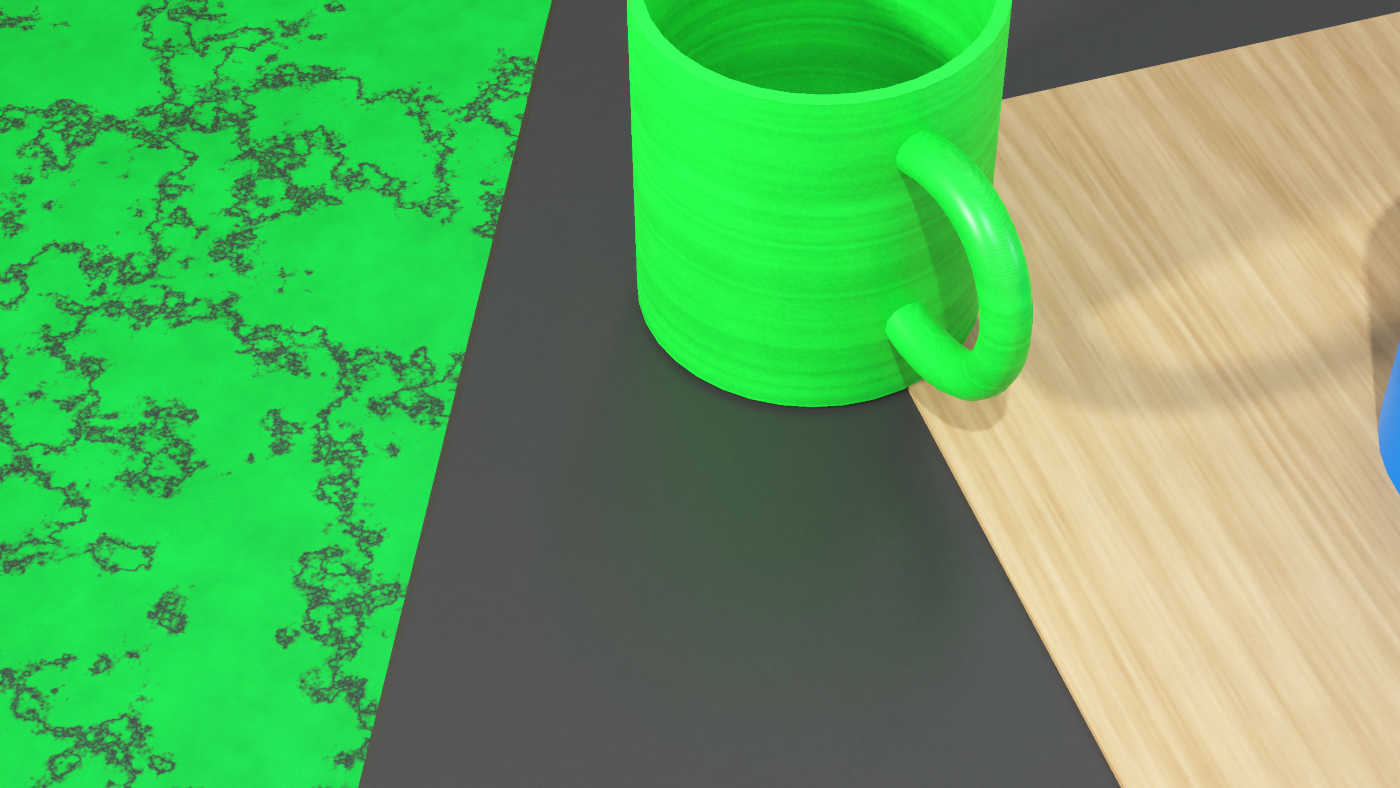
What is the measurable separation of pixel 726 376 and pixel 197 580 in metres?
1.23

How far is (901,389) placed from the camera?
511 mm

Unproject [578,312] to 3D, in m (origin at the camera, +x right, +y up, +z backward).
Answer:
(-0.026, 0.018, -0.530)

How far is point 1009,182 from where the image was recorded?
0.56 meters

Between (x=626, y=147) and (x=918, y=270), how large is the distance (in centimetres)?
10.5

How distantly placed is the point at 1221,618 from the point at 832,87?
14.8 cm

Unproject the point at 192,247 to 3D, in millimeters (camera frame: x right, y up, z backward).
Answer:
(-394, 114, -1912)

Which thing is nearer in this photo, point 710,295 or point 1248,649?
point 1248,649

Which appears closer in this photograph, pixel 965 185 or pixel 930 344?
pixel 965 185

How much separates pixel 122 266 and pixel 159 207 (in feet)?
0.23

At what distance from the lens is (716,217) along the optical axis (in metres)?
0.48

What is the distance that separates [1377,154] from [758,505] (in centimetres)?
17.7

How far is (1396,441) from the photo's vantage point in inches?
19.18

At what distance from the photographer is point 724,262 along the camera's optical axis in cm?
48.5

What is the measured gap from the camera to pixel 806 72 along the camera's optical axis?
53.6cm

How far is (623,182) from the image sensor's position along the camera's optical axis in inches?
22.01

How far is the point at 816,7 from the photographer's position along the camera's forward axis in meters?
0.52

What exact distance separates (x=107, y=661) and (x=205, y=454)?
0.19 metres

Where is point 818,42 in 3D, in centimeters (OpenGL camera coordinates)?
(2.6, 7.6, -53.0)

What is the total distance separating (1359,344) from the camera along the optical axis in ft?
1.70

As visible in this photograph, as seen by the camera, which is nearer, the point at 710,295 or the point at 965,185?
the point at 965,185
